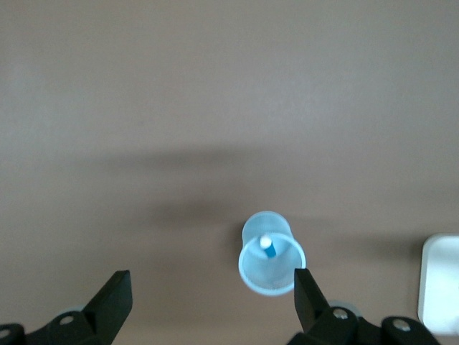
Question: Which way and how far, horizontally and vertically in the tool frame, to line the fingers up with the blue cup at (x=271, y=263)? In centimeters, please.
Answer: 7.9cm to the right, 11.8cm down

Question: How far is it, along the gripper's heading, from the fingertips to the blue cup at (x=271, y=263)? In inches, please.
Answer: 10.8in

